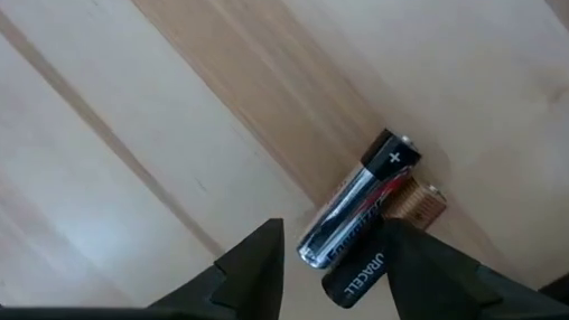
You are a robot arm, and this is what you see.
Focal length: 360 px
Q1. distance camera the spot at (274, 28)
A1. 11 centimetres from the camera.

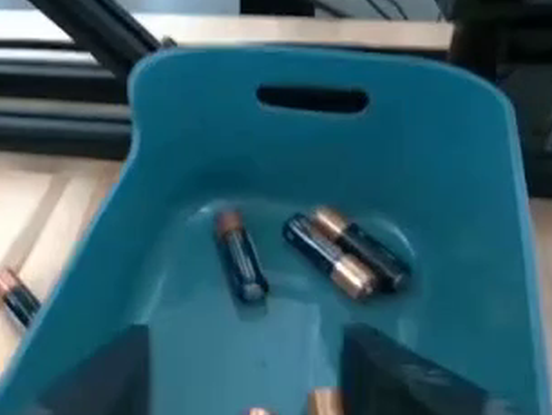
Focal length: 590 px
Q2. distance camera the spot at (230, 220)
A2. 27 centimetres from the camera.

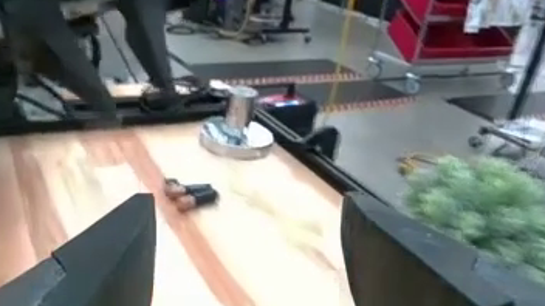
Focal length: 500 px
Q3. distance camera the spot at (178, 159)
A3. 64 centimetres from the camera.

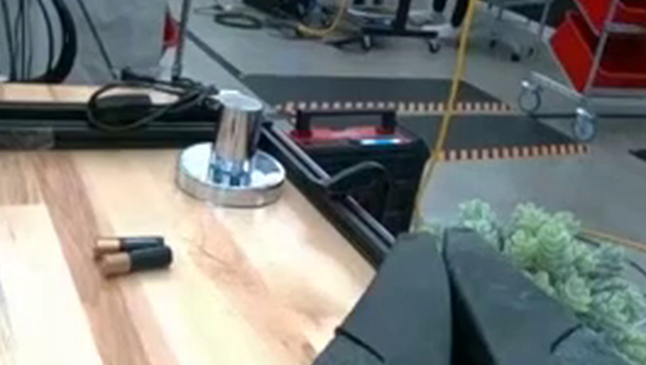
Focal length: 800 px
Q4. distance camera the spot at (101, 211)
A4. 64 centimetres from the camera.

